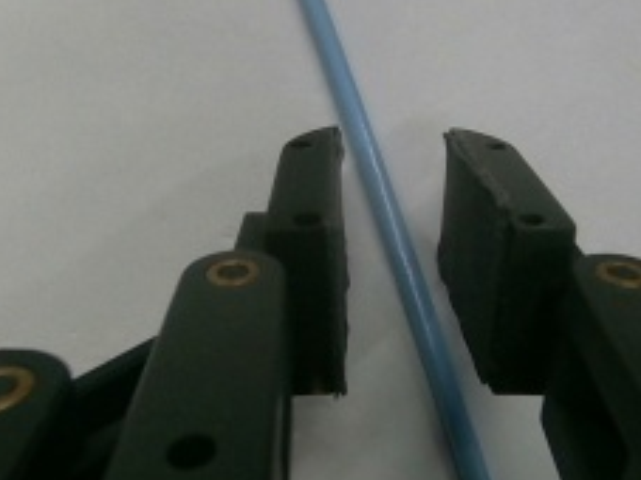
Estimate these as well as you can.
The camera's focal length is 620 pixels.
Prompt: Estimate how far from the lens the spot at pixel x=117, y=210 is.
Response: 109 mm.

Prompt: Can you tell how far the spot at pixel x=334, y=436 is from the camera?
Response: I'd estimate 99 mm.

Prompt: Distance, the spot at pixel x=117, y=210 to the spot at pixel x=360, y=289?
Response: I get 44 mm.

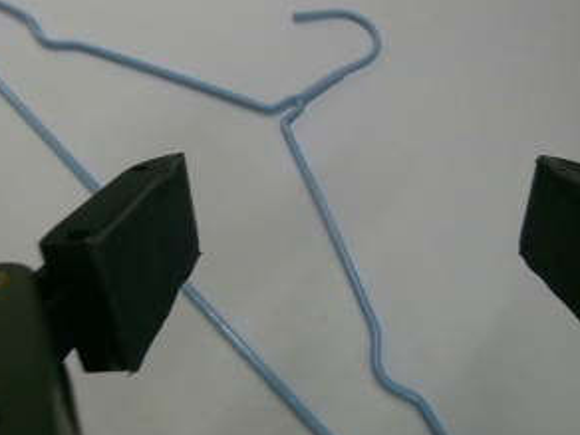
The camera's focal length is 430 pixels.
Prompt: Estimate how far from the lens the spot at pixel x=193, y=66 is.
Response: 271 mm.

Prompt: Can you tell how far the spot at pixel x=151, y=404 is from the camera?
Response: I'd estimate 189 mm.

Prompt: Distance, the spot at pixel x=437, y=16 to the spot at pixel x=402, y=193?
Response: I get 147 mm.

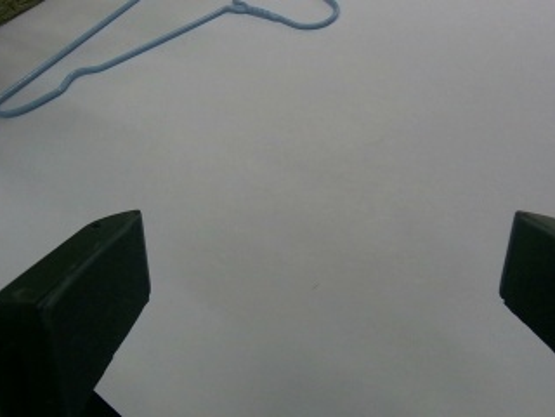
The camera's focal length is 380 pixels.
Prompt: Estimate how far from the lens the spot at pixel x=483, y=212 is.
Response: 210 mm.

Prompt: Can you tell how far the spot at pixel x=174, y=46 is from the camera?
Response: I'd estimate 330 mm.

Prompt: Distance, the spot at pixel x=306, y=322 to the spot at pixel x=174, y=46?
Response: I get 265 mm.

